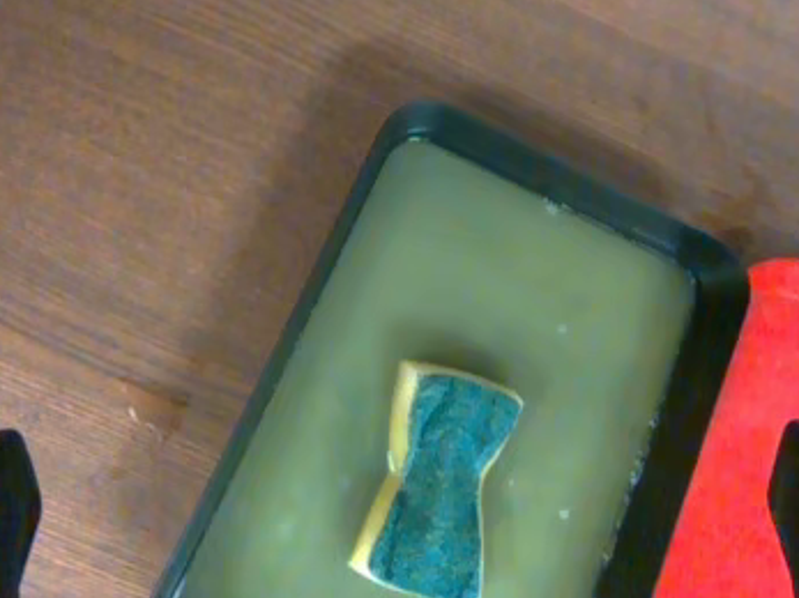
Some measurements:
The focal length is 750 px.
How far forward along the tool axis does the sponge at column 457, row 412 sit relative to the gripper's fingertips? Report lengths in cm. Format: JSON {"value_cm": 18.2}
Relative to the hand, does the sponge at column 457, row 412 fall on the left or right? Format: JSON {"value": "right"}
